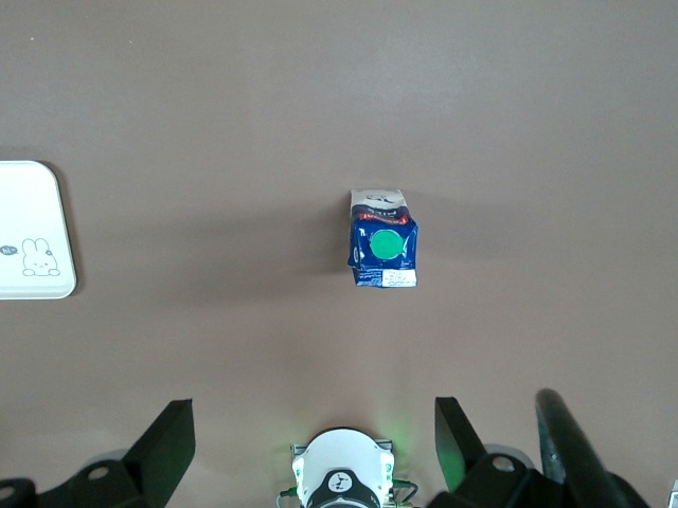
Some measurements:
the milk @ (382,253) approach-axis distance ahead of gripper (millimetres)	281
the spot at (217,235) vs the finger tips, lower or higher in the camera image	higher
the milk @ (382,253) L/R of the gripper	right
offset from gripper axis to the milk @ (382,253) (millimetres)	58 to the right; 30 up
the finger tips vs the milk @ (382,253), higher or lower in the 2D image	lower
